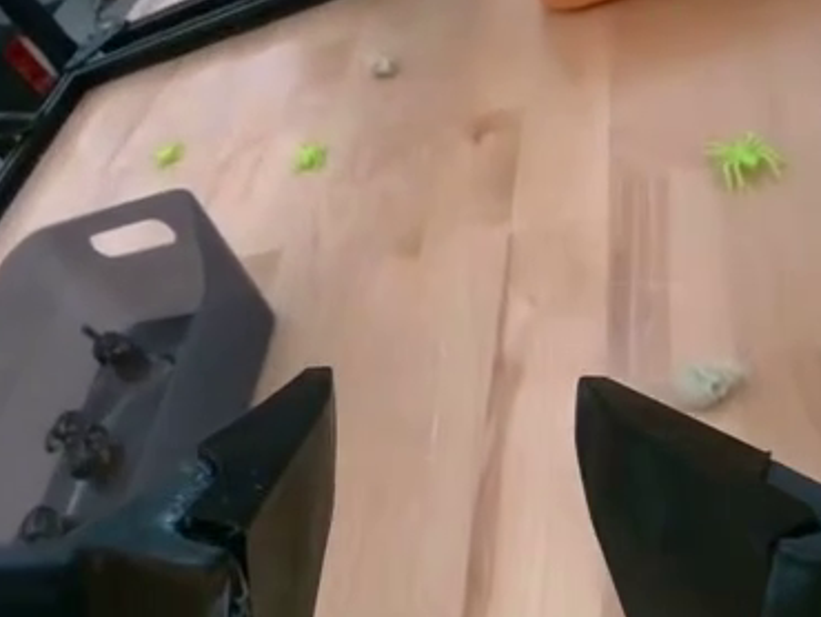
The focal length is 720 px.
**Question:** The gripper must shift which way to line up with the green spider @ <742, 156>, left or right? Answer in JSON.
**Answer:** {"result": "right"}

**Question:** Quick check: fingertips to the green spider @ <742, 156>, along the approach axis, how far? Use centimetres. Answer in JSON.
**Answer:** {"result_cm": 21.5}

